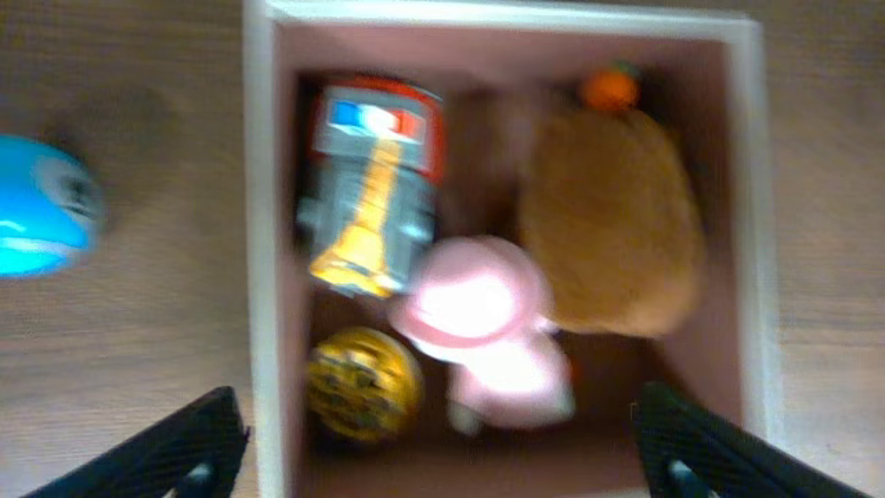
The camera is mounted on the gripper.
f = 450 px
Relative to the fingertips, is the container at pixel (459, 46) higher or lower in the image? higher
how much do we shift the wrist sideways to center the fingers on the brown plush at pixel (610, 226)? right 2.8 in
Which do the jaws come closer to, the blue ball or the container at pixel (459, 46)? the container
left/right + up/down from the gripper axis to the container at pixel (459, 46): right 0.3 in and up 2.6 in
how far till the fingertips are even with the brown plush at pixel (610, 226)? 4.1 in
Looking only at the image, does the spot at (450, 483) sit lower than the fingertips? yes
